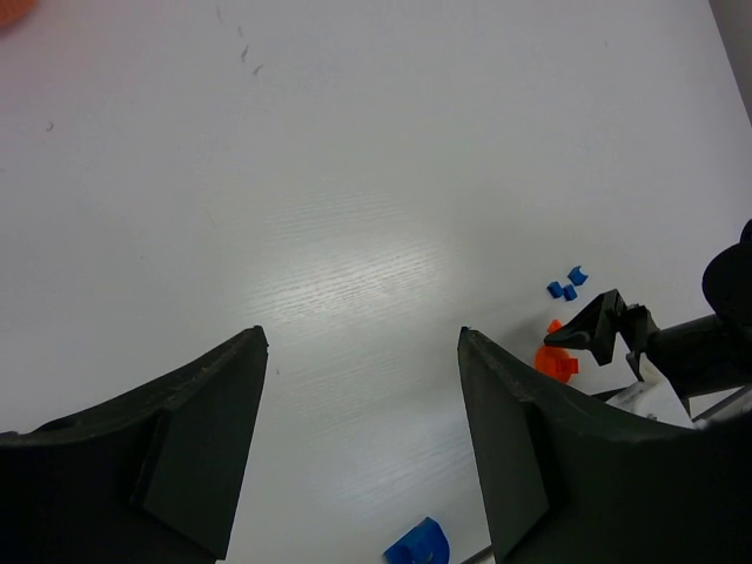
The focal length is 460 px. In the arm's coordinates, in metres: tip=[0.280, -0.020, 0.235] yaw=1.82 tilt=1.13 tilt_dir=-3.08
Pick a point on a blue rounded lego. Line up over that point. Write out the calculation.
Blue rounded lego: at (417, 544)
Spot straight below the gripper: (263, 369)
Gap right in the image: about 0.130 m
Gap up in the image: about -0.141 m
Image right, in the arm's axes = (cos(yaw), sin(yaw)) = (cos(1.82), sin(1.82)) = (-0.247, 0.969)
Image up, in the arm's axes = (-sin(yaw), cos(yaw)) = (-0.969, -0.247)
Move = gap right * image right + gap up * image up = 0.130 * (-0.247, 0.969) + (-0.141) * (-0.969, -0.247) = (0.105, 0.161) m
New position = tip + move = (0.280, -0.020) + (0.105, 0.161) = (0.385, 0.141) m
Distance to move = sqrt(0.105^2 + 0.161^2) = 0.192 m
Lined up already (within 0.02 m)? 0.192 >= 0.02, so no
